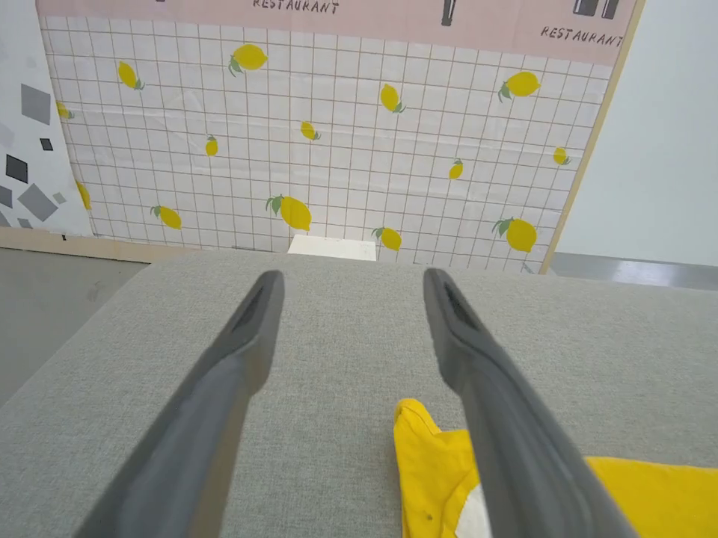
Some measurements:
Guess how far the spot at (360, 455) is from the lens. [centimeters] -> 23
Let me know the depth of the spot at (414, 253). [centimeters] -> 101
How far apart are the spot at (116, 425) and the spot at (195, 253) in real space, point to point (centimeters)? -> 27
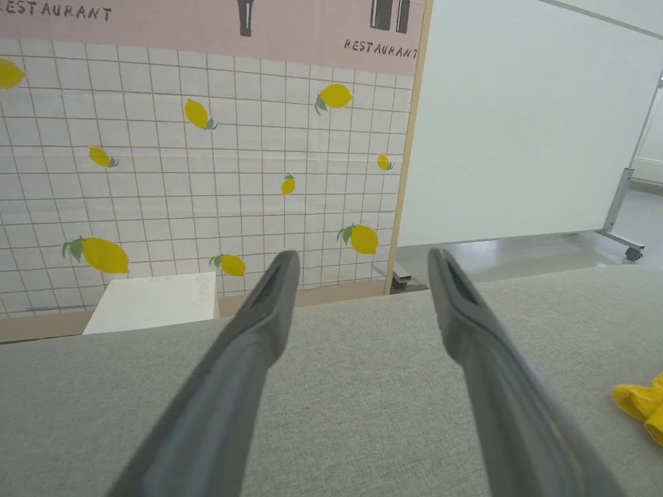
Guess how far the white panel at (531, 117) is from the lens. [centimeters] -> 111
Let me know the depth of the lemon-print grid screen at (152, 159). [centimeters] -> 69
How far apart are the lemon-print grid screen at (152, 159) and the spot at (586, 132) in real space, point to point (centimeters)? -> 146
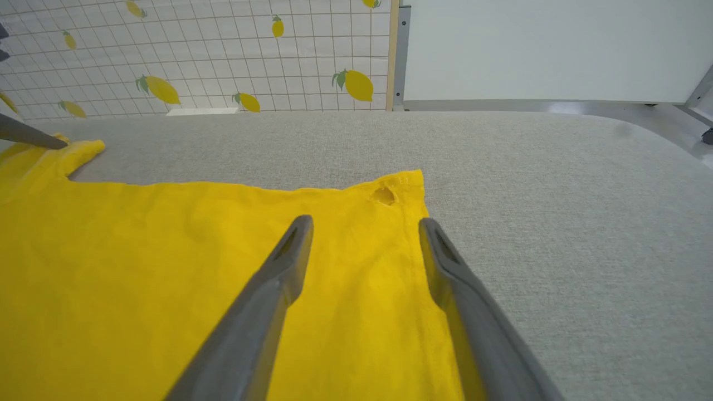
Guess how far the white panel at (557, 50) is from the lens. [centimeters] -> 90
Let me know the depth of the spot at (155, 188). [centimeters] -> 22
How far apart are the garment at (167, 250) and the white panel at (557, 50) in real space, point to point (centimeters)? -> 120
